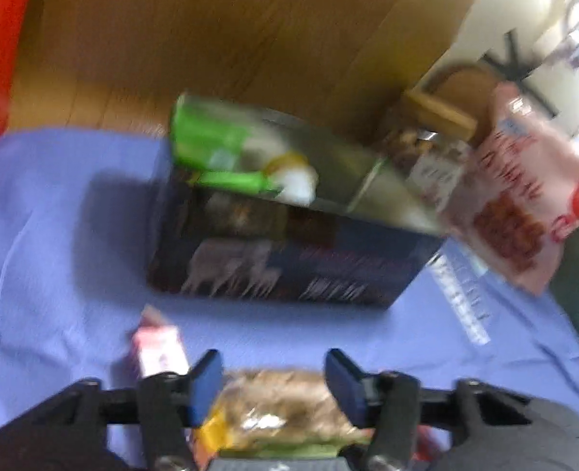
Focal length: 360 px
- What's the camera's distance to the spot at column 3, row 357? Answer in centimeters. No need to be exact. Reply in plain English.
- The camera sees the spot at column 3, row 357 at a depth of 13 centimeters.
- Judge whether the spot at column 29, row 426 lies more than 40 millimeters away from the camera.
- Yes
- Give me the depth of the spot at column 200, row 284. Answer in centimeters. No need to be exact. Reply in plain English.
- In camera coordinates, the spot at column 200, row 284 has a depth of 20 centimeters.
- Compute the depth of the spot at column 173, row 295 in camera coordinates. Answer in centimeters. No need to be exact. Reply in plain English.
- In camera coordinates, the spot at column 173, row 295 has a depth of 20 centimeters.
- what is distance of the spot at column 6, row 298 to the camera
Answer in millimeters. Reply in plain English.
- The depth of the spot at column 6, row 298 is 149 millimeters.
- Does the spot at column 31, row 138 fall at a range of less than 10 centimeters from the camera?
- No
